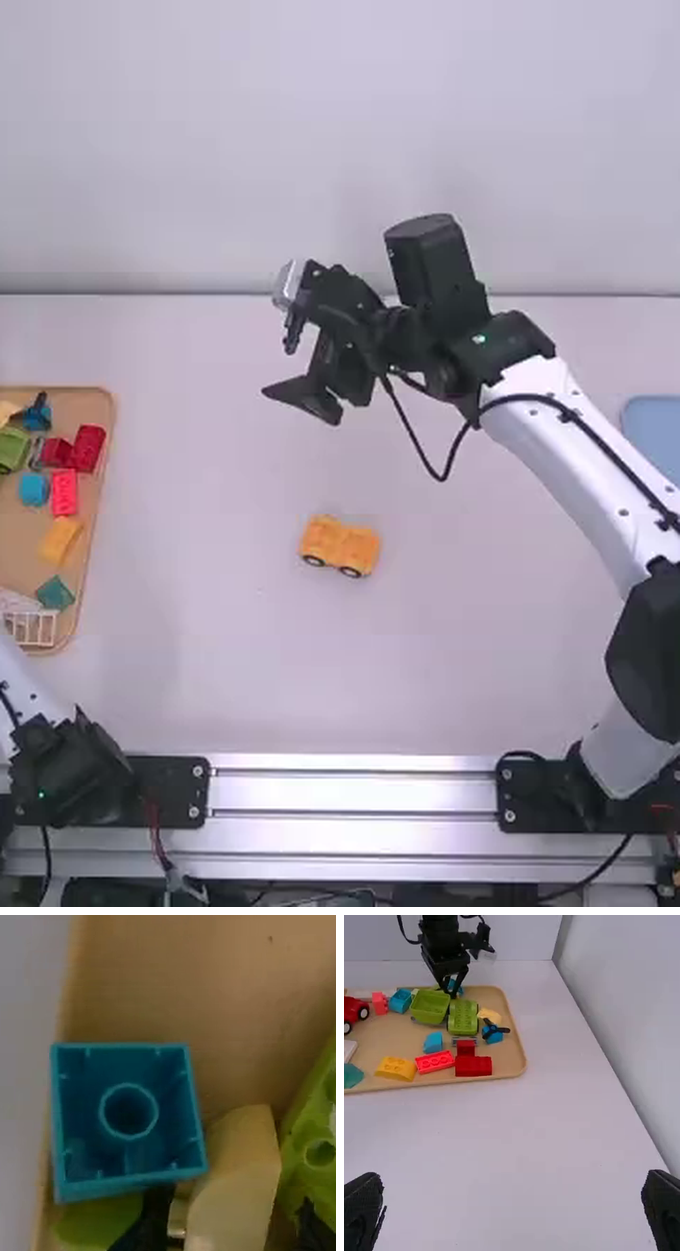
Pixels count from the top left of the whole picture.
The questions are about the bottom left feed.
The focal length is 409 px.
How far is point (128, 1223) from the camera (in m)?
0.103
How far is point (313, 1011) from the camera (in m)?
0.110
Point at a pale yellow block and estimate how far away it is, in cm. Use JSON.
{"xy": [232, 1239], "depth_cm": 9.8}
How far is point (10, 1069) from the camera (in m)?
0.123
